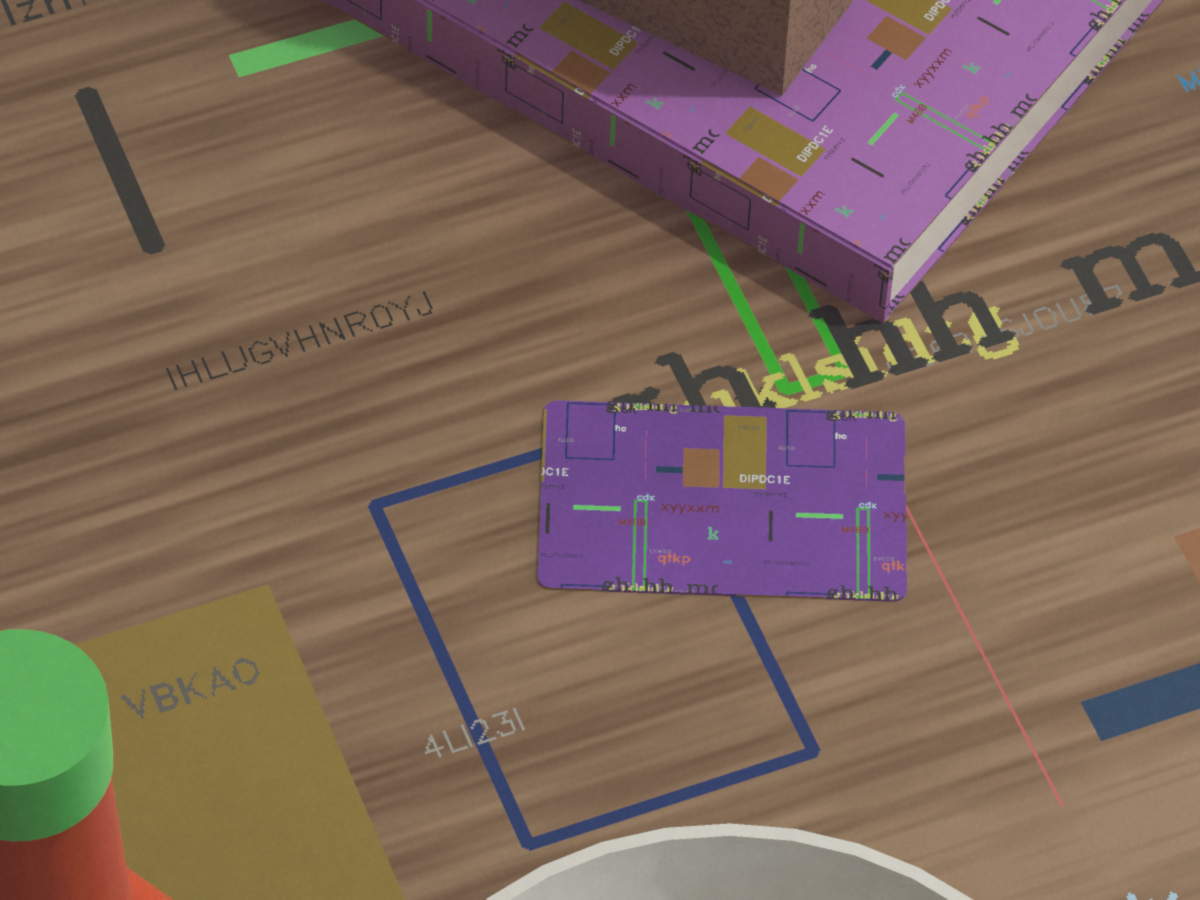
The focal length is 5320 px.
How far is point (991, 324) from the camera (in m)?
1.29
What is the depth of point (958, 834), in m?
1.20
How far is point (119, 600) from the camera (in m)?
1.23
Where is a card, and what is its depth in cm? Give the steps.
Pixel: (723, 501)
Endpoints: (541, 494), (905, 507)
Apparent size = sqrt((905 - 541)**2 + (507 - 494)**2) = 364 px
True size ~ 8.6 cm
Depth = focal length * true size / apparent size = 5320 * 8.6 / 364 = 125.7 cm
